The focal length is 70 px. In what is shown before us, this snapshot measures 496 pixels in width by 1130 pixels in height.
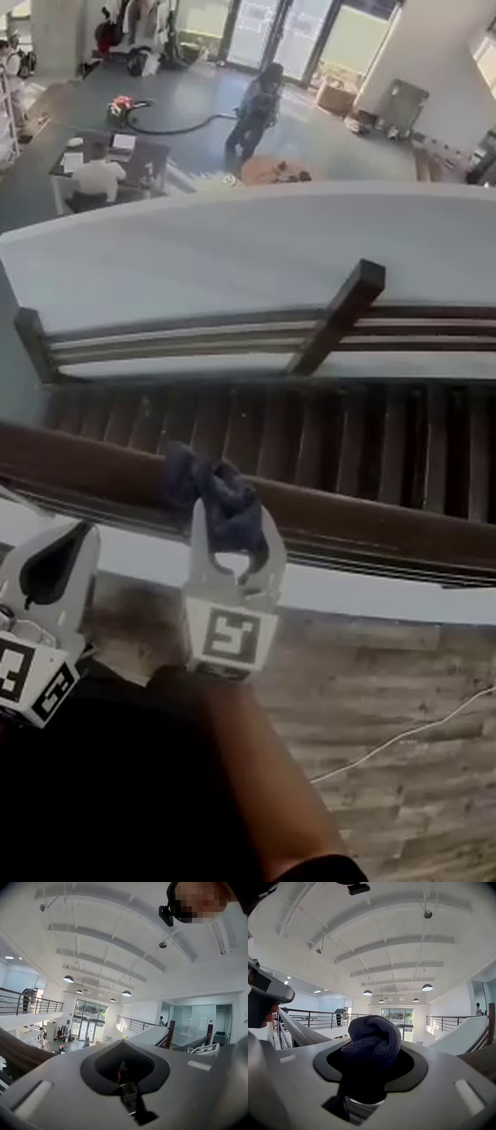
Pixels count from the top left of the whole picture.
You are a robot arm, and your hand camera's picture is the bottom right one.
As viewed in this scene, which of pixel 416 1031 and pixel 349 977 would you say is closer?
pixel 349 977

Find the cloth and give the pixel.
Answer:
(373, 1036)

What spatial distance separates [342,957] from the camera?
7.664ft

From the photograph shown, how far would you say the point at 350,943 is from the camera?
1.754m

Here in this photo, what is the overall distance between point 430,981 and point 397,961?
2.079 metres

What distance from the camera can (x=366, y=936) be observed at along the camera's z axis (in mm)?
1537

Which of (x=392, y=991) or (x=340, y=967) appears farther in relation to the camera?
(x=392, y=991)

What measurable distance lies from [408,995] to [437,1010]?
2.262 meters

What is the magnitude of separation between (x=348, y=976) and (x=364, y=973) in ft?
2.948

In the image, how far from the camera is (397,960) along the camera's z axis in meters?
2.383

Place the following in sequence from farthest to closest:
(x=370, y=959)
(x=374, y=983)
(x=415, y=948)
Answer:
(x=374, y=983)
(x=370, y=959)
(x=415, y=948)

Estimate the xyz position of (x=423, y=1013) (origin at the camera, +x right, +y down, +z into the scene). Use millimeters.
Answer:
(3737, 528, 4640)

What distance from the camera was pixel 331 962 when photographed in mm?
2466

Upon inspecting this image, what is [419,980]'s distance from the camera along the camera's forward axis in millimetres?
3174

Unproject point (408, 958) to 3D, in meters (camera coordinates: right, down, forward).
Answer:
(1.317, -1.724, 2.190)

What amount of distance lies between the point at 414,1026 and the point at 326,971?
6.241m

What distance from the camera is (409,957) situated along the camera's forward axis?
7.070 feet

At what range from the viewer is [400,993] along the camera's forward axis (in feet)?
16.594

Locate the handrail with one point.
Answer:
(300, 1031)
